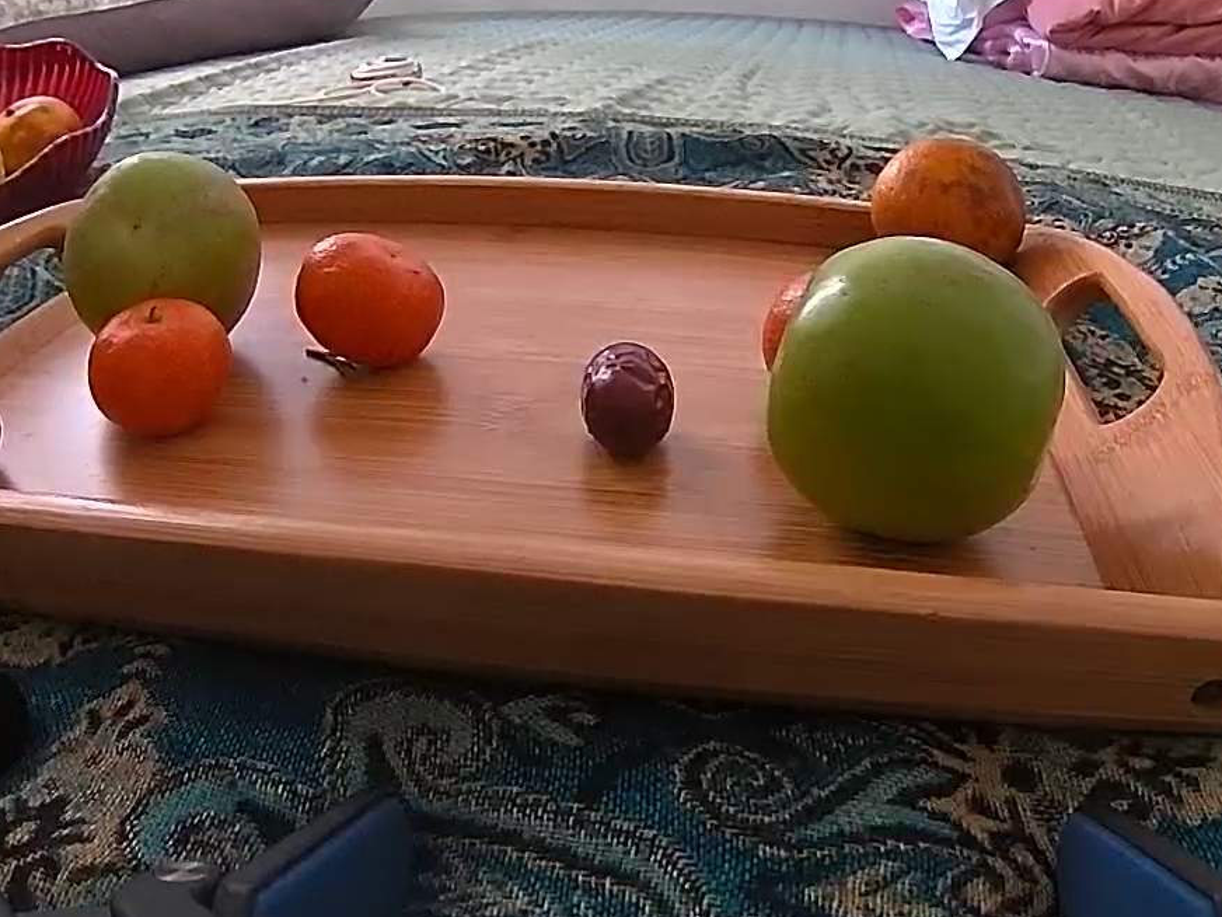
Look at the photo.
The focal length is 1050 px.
Question: Should a person facing the camera turn left to look at the green apple?
Answer: yes

Question: To set a block down between the green apple and the large green fruit located at column 159, row 239 in the image, which side of the large green fruit located at column 159, row 239 should it go on, left or right?
Answer: right

